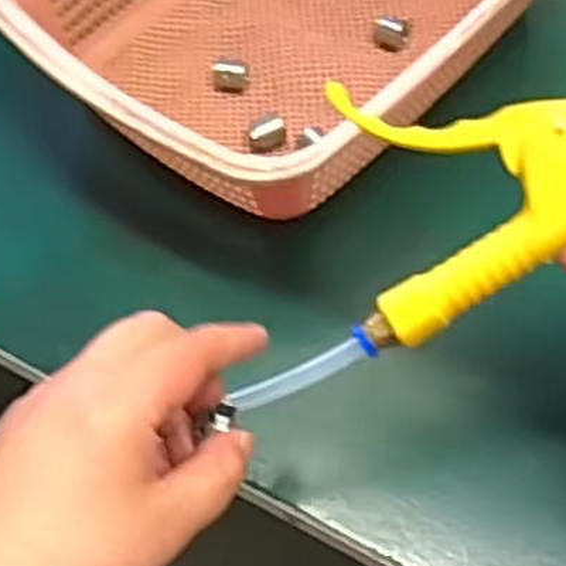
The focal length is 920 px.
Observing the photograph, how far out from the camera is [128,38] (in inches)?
22.02

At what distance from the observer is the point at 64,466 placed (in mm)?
288

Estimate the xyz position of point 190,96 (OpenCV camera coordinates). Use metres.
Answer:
(-0.049, -0.102, 0.535)

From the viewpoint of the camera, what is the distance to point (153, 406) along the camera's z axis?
304 mm

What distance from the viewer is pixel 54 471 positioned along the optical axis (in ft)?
0.942

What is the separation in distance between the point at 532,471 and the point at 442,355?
0.324ft

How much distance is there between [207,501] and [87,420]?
0.053 meters

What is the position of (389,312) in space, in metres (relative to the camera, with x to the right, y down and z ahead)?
(0.040, 0.011, 0.342)

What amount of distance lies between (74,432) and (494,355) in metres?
0.369

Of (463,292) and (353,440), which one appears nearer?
(463,292)

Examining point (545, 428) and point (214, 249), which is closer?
point (214, 249)

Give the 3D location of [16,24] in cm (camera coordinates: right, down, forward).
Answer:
(-12.0, -11.7, 46.0)

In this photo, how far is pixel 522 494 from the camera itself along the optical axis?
1.906 ft

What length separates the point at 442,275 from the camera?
33.9cm

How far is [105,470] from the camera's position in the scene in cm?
29.0

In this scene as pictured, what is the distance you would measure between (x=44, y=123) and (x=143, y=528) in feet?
1.463

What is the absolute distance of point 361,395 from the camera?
0.633 meters

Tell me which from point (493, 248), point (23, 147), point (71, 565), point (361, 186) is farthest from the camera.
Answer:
point (23, 147)

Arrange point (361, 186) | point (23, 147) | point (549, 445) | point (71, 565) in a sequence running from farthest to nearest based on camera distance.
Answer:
1. point (23, 147)
2. point (549, 445)
3. point (361, 186)
4. point (71, 565)

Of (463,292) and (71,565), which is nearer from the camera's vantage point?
(71,565)

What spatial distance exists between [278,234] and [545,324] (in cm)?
20.2

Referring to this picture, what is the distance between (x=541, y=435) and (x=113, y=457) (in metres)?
0.366

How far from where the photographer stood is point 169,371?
312mm
